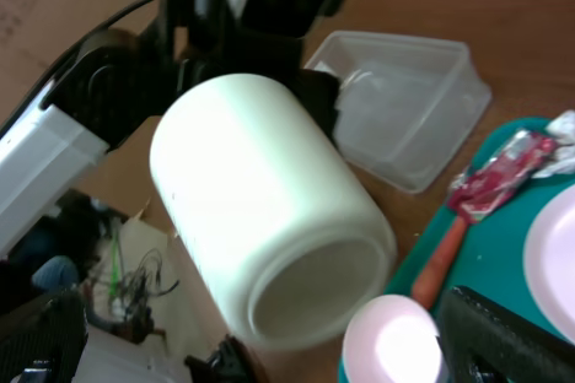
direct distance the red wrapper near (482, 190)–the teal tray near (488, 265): 8.8 cm
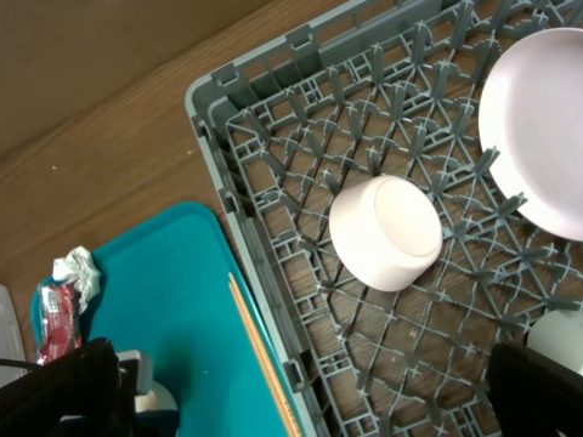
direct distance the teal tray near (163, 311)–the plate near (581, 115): 50.7 cm
